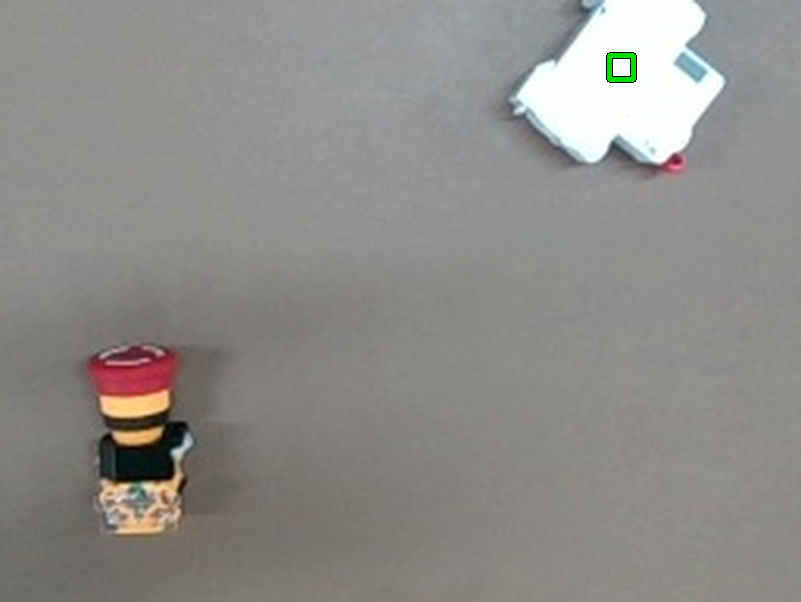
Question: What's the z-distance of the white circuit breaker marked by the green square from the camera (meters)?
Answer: 0.493m, roughly.

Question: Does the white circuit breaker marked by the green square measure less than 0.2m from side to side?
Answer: Yes.

